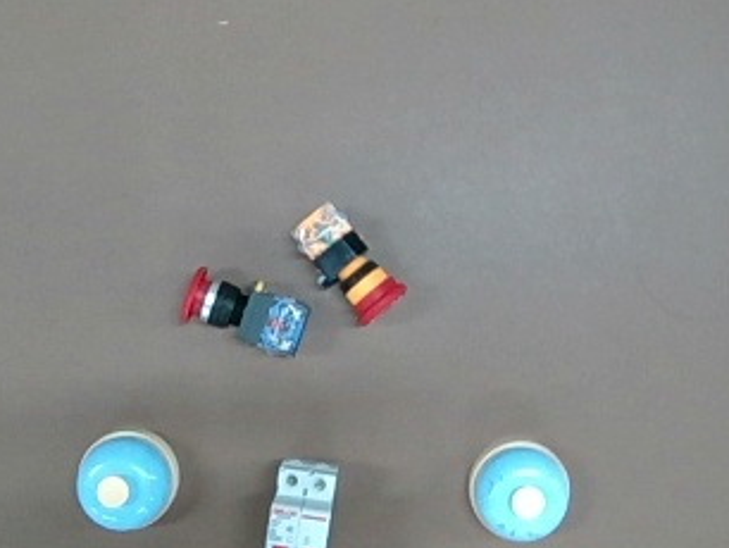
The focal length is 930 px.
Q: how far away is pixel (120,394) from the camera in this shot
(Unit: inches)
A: Maybe 24 in.
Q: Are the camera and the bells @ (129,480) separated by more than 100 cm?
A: no
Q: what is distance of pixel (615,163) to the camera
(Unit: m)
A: It's roughly 0.61 m from the lens.
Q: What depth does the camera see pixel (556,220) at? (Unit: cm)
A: 61 cm or so.
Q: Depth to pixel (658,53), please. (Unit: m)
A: I'd estimate 0.61 m.
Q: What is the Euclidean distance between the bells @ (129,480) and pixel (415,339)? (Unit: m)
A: That's roughly 0.20 m.
